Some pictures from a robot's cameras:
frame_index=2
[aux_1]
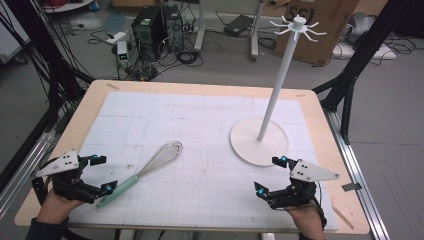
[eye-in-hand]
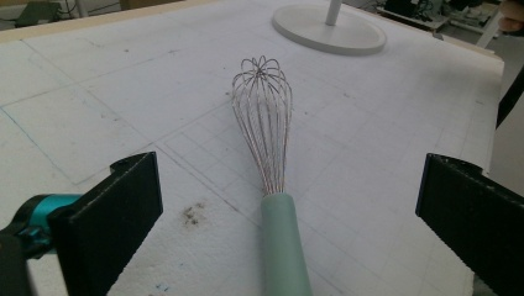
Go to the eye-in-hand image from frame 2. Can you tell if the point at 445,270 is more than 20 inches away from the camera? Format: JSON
{"estimate": false}
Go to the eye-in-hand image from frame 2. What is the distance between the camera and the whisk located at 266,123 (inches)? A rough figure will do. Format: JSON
{"estimate_in": 11}
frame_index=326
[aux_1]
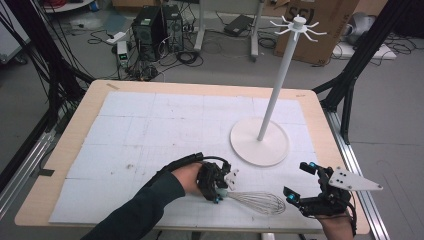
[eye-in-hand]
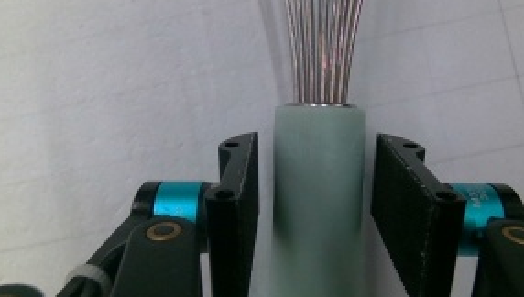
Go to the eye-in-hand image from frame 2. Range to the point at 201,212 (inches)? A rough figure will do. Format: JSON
{"estimate_in": 7}
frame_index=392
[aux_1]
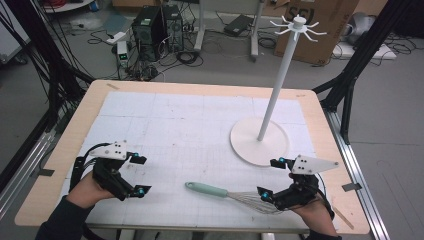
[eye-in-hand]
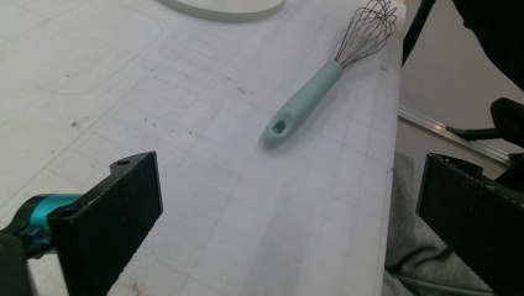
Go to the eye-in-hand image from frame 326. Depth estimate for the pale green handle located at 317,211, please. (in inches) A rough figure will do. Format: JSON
{"estimate_in": 3}
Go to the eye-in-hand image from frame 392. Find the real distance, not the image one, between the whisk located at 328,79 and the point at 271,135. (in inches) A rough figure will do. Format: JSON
{"estimate_in": 4}
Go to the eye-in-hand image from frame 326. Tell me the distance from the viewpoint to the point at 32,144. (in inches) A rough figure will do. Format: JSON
{"estimate_in": 5}
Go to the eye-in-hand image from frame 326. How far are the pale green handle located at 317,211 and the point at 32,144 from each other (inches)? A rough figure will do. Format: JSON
{"estimate_in": 4}
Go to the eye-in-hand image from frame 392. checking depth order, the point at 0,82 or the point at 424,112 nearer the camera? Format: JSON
{"estimate": "point at 0,82"}
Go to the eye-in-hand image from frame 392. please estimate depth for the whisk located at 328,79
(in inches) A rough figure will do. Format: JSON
{"estimate_in": 11}
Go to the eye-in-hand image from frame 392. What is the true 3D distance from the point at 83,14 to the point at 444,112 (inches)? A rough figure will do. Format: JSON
{"estimate_in": 60}
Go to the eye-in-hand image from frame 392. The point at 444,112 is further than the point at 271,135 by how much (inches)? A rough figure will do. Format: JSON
{"estimate_in": 44}
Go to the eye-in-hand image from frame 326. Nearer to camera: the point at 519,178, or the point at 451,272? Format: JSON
{"estimate": "point at 451,272"}
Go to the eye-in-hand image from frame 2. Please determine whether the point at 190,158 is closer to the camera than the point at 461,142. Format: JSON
{"estimate": true}
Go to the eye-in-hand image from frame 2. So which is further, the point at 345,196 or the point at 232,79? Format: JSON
{"estimate": "point at 232,79"}
